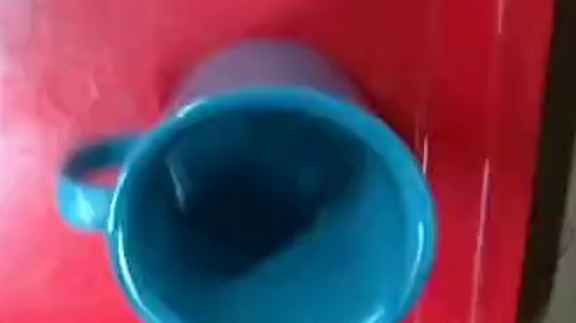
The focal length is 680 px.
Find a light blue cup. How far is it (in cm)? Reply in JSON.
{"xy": [267, 219], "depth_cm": 22.8}
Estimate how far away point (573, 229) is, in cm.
22.6
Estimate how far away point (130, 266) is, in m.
0.171
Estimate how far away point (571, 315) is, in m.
0.241
